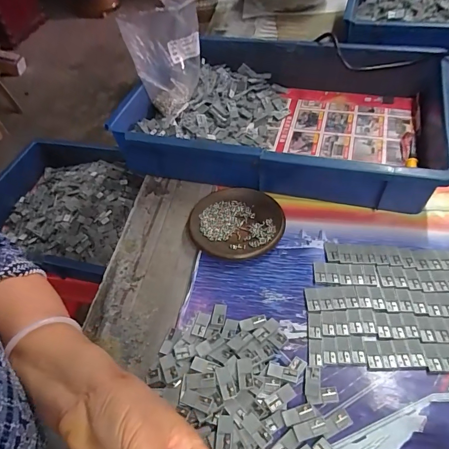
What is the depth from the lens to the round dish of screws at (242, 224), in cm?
44.8
